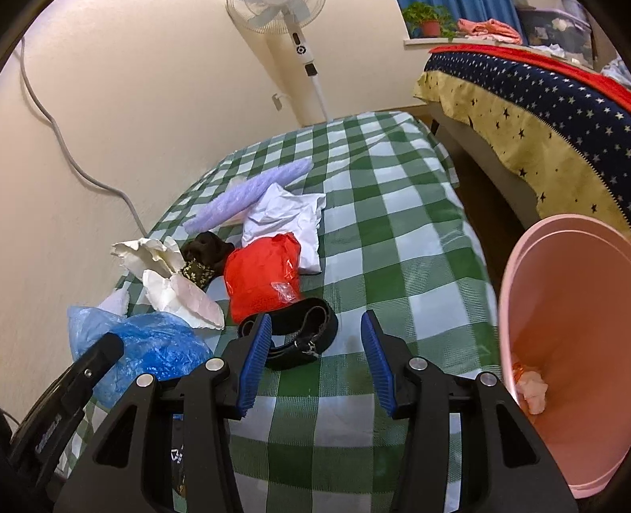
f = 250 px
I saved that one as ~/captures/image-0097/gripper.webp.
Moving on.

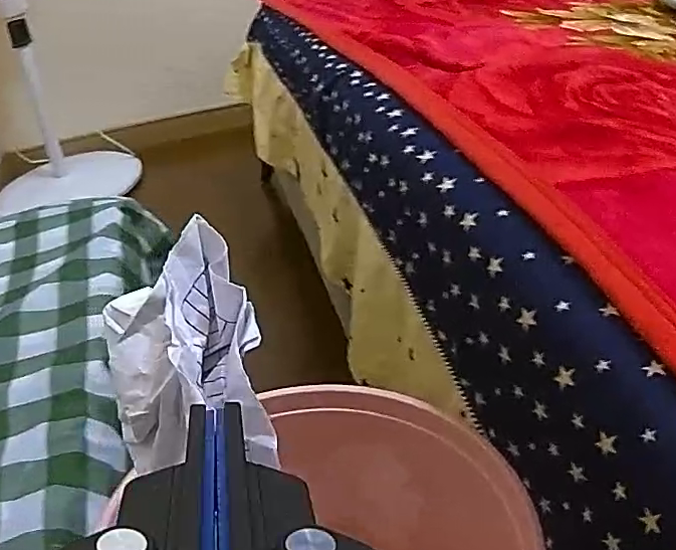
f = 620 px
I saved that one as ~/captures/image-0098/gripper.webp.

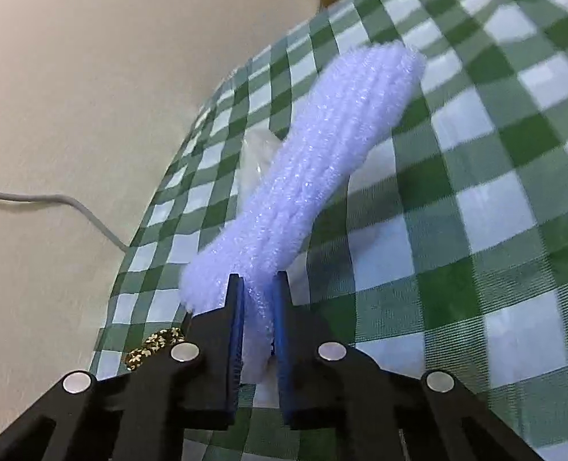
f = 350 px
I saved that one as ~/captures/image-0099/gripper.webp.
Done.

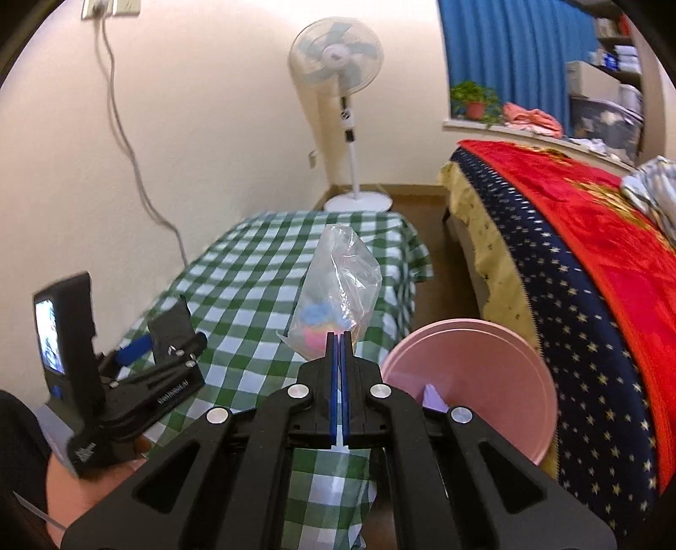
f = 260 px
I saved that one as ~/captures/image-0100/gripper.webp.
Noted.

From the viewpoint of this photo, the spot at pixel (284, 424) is 6.5 cm away.
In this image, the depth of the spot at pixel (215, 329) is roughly 38.5 cm.
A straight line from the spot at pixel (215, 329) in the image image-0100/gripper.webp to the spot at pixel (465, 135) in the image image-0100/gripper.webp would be 162.6 cm long.
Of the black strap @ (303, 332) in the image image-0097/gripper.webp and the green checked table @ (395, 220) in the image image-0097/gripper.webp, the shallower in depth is the black strap.
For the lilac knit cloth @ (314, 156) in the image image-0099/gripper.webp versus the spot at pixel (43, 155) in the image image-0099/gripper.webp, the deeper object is the spot at pixel (43, 155) in the image image-0099/gripper.webp.
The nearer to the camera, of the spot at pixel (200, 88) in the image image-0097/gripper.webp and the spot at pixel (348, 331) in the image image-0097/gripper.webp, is the spot at pixel (348, 331) in the image image-0097/gripper.webp.
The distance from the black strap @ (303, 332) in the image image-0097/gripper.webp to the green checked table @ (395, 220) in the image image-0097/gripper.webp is 12.1 cm.
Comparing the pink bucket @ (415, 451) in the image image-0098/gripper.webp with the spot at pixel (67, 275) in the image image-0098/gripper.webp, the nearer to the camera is the pink bucket @ (415, 451) in the image image-0098/gripper.webp.
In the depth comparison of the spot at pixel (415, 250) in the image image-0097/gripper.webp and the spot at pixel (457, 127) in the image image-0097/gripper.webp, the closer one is the spot at pixel (415, 250) in the image image-0097/gripper.webp.
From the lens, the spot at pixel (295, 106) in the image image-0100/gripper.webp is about 106.0 cm away.
